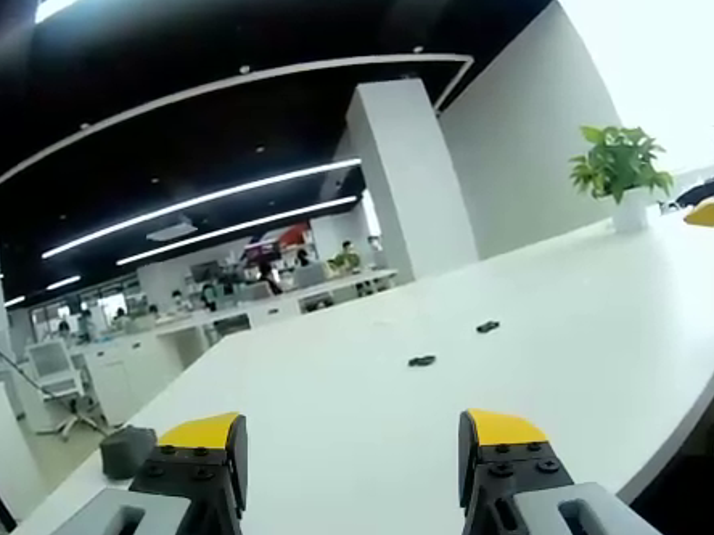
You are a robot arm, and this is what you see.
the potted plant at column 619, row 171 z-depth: 0.80 m
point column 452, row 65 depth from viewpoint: 3.10 m
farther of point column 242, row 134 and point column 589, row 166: point column 242, row 134
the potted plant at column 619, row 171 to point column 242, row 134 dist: 3.68 m
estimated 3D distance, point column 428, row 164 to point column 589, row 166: 2.34 m
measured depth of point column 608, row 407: 0.17 m
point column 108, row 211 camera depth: 3.99 m
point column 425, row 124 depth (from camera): 3.14 m
